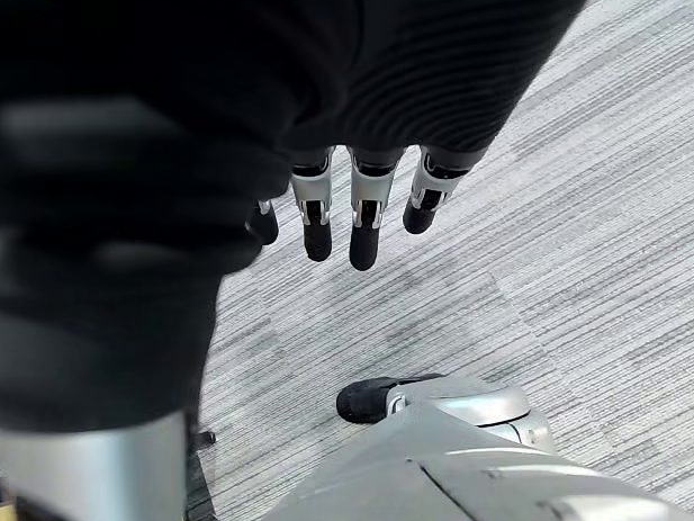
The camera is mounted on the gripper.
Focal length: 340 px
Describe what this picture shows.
A robotic hand with silver and black fingers hangs over a grey striped carpet, with a pale robot limb ending in a black tip near the bottom.

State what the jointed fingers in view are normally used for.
They are used for grasping and handling objects.

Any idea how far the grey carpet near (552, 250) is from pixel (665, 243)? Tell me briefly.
Best guess: 5.7 inches.

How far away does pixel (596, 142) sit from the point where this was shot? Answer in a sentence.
Pixel (596, 142) sits about 21.7 inches away.

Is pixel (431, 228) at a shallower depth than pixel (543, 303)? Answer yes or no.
No

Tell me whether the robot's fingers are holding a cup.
No, they aren't.

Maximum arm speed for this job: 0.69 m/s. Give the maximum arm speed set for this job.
0.69 m/s

